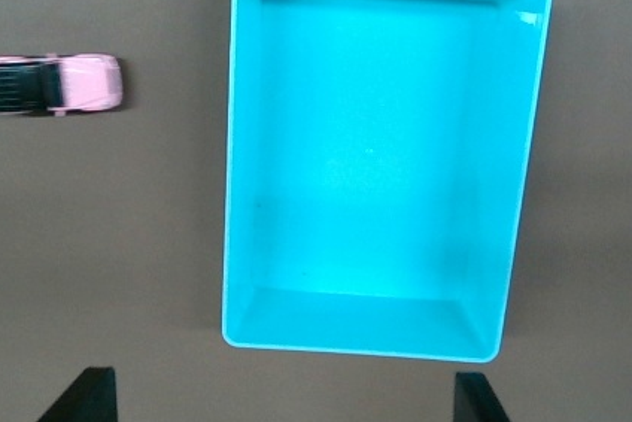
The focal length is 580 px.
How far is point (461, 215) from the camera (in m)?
0.56
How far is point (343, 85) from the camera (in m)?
0.54
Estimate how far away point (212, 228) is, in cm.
56.8
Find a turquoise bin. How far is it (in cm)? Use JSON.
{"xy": [382, 82], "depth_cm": 53.4}
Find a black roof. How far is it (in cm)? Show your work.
Location: (18, 85)
Edges: (13, 63), (14, 111)
Size in pixels = √((14 − 13)² + (111 − 63)²) = 48 px
True size ≈ 4.3 cm
Distance = focal length × true size / size in pixels = 580 × 4.3 / 48 = 52.0 cm
